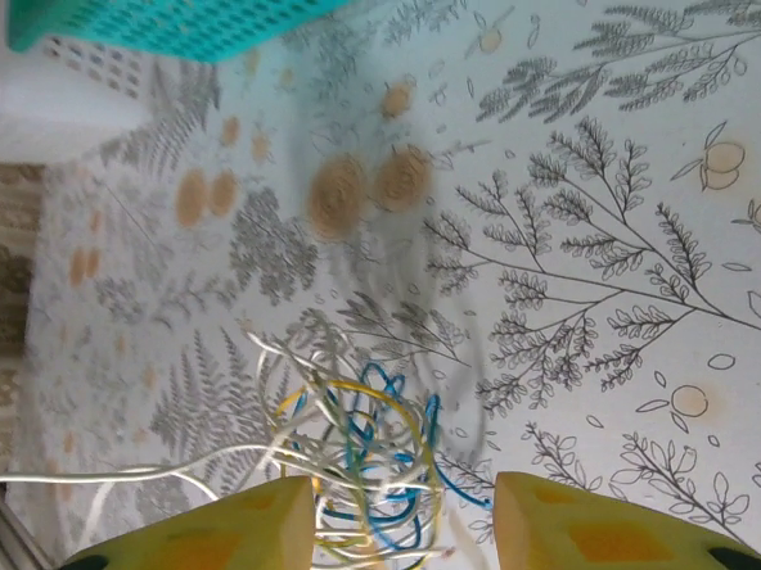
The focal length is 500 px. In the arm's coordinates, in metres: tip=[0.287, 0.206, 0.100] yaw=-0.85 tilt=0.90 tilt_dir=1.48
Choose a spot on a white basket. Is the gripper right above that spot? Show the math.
White basket: pixel (58, 99)
Spot straight below the gripper: (583, 452)
Offset right in the picture ≈ -0.296 m
Offset up in the picture ≈ 0.210 m
Picture right, in the arm's axes = (cos(yaw), sin(yaw)) = (cos(-0.85), sin(-0.85)) = (0.660, -0.751)
Picture up, in the arm's axes = (-sin(yaw), cos(yaw)) = (0.751, 0.660)
Move = offset right · picture right + offset up · picture up = -0.296 · (0.660, -0.751) + 0.210 · (0.751, 0.660) = (-0.038, 0.361) m
Goal = tip + move = (0.287, 0.206) + (-0.038, 0.361) = (0.249, 0.567) m
Length of the move = √((-0.038)² + 0.361²) = 0.363 m
Lined up (within 0.02 m)? 0.363 ≥ 0.02, so no
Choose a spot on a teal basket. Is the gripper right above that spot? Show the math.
Teal basket: pixel (207, 31)
Spot straight below the gripper: (583, 452)
Offset right in the picture ≈ -0.167 m
Offset up in the picture ≈ 0.211 m
Picture right, in the arm's axes = (cos(yaw), sin(yaw)) = (cos(-0.85), sin(-0.85)) = (0.660, -0.751)
Picture up, in the arm's axes = (-sin(yaw), cos(yaw)) = (0.751, 0.660)
Move = offset right · picture right + offset up · picture up = -0.167 · (0.660, -0.751) + 0.211 · (0.751, 0.660) = (0.048, 0.265) m
Goal = tip + move = (0.287, 0.206) + (0.048, 0.265) = (0.335, 0.471) m
Length of the move = √(0.048² + 0.265²) = 0.269 m
Lined up (within 0.02 m)? 0.269 ≥ 0.02, so no
